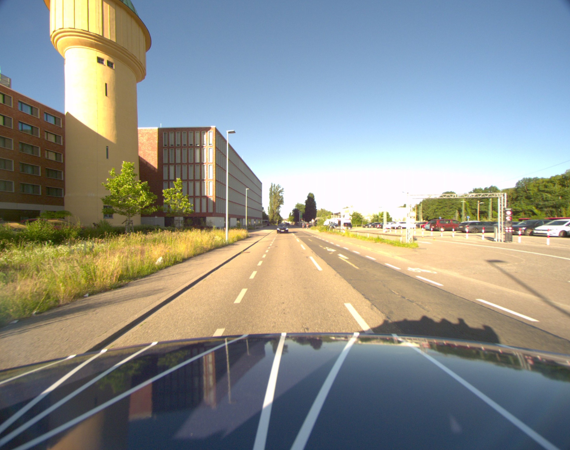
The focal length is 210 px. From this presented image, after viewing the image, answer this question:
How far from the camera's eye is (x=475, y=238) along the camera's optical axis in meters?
19.7

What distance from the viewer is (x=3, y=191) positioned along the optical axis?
2947cm

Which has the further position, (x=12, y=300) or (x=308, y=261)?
(x=308, y=261)

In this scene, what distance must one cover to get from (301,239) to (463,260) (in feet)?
46.4

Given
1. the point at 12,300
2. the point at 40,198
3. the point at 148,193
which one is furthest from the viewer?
the point at 40,198

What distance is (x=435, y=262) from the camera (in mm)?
9835

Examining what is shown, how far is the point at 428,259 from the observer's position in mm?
10384

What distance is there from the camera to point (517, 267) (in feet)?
28.2

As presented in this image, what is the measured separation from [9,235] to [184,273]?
1000 cm

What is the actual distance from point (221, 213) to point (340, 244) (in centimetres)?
3472

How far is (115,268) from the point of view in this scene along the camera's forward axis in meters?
5.70

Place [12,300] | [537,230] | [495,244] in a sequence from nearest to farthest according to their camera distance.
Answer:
[12,300], [495,244], [537,230]

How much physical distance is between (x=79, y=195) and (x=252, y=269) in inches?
1359

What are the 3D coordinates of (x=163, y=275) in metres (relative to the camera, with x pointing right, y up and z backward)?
(-4.01, -1.67, -7.06)

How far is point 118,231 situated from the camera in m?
17.1

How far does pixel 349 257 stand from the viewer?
35.3ft

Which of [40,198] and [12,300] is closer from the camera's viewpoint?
[12,300]

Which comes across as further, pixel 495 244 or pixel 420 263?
pixel 495 244

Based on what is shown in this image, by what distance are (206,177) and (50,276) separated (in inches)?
1615

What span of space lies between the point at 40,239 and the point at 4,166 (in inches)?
1631

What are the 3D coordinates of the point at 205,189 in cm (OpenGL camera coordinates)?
(-1635, 717, -4395)

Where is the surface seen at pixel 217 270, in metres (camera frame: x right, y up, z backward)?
(-2.57, -1.70, -8.07)

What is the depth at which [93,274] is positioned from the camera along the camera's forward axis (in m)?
5.35
